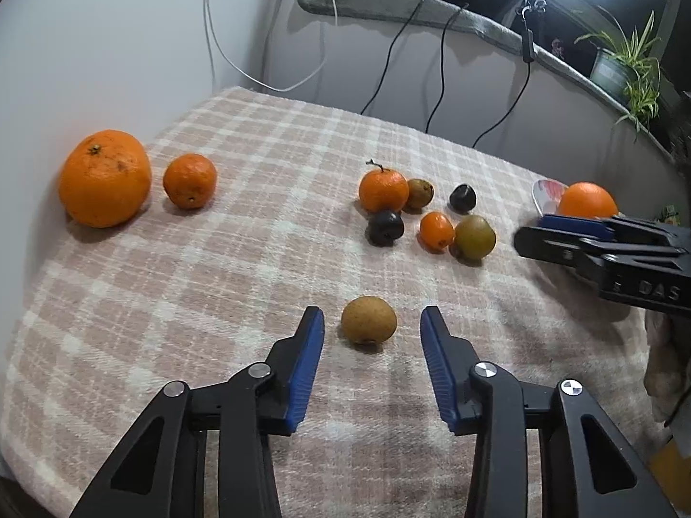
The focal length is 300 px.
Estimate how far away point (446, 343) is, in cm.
9.2
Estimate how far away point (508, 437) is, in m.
0.050
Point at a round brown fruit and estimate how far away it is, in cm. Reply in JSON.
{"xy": [368, 319], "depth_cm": 13.4}
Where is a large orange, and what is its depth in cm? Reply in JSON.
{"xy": [584, 200], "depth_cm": 25.3}
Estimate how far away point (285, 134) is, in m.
0.275
